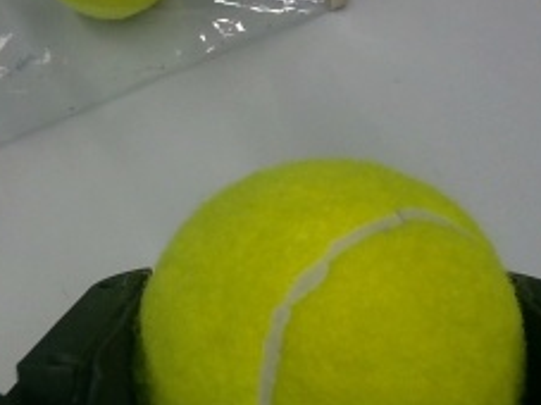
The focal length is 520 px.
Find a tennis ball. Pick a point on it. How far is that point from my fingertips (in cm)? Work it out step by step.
Where the fingertips would meet: pixel (319, 303), depth ≈ 11.2 cm
Tennis ball: pixel (330, 370), depth ≈ 5.4 cm
Ahead = object depth - fingertip depth = 5.4 - 11.2 = -5.8 cm
Right of the fingertips ≈ -0.3 cm
Down from the fingertips ≈ 0.4 cm
Total distance = √(ahead² + right² + down²) = √((-5.8)² + (-0.3)² + 0.4²) = 5.8 cm
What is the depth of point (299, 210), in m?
0.061
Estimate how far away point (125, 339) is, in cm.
7.4
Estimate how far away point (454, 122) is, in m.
0.259
